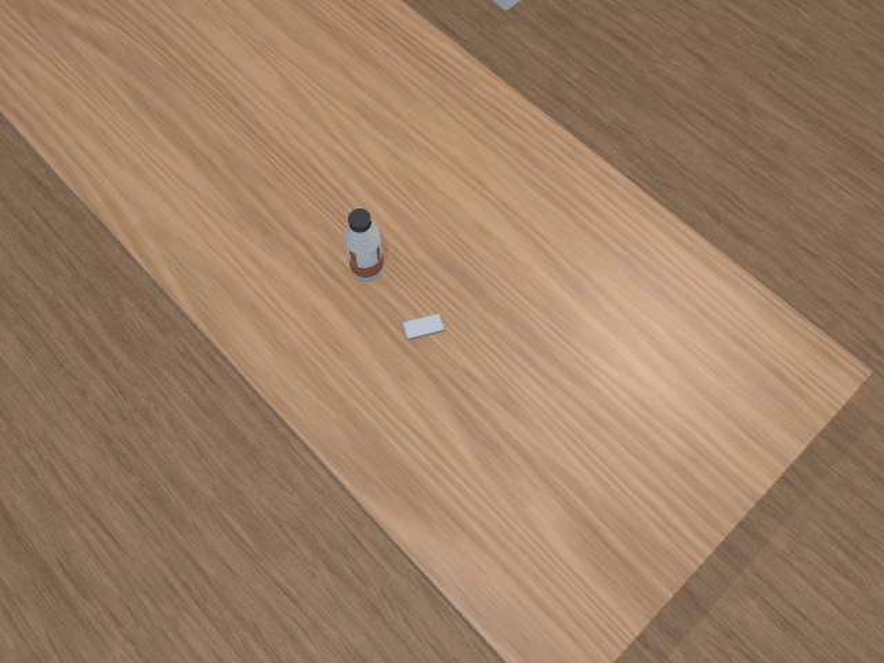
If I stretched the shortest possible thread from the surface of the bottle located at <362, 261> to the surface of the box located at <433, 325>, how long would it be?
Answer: approximately 8 cm
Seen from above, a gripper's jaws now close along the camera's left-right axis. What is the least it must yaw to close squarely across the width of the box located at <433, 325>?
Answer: approximately 75 deg
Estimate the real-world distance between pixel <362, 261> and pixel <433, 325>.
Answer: approximately 13 cm
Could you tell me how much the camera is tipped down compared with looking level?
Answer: approximately 64 deg
